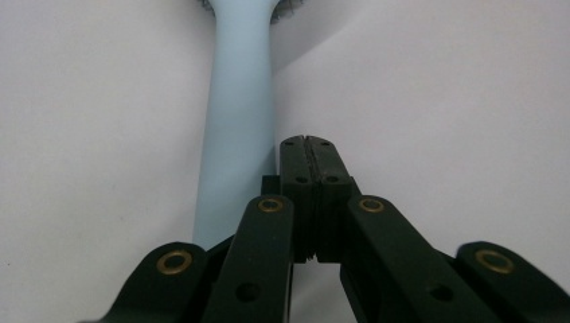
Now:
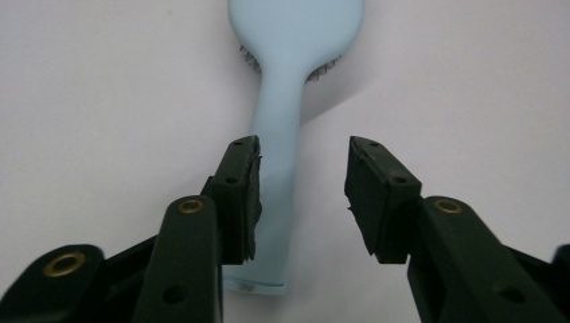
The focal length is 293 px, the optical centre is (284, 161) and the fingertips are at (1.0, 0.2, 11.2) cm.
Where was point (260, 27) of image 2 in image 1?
out of view
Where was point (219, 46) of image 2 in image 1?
out of view
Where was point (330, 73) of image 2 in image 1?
[307, 4]
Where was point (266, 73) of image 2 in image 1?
[221, 21]
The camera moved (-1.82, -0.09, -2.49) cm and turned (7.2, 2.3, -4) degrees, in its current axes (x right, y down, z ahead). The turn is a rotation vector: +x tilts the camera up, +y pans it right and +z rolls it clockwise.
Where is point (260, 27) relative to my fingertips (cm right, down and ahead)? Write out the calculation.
Same point in image 1: out of view, so can't triangulate
Depth: about 14.5 cm
Right of the camera = (x - centre x) * depth / focal length = (260 - 284) * 14.5 / 293 = -1.2 cm
Down from the camera = (y - centre y) * depth / focal length = (27 - 161) * 14.5 / 293 = -6.6 cm
Offset = (right, down, depth) - fingertips = (-1.2, -6.6, 14.5) - (1.0, 0.2, 11.2) = (-2.2, -6.8, 3.3) cm
Would closing now pinch that exact spot? no
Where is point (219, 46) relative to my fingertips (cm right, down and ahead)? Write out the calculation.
Same point in image 1: out of view, so can't triangulate
Depth: about 18.1 cm
Right of the camera = (x - centre x) * depth / focal length = (219 - 284) * 18.1 / 293 = -4.0 cm
Down from the camera = (y - centre y) * depth / focal length = (46 - 161) * 18.1 / 293 = -7.1 cm
Offset = (right, down, depth) - fingertips = (-4.0, -7.1, 18.1) - (1.0, 0.2, 11.2) = (-5.0, -7.3, 6.9) cm
Would closing now pinch that exact spot? no
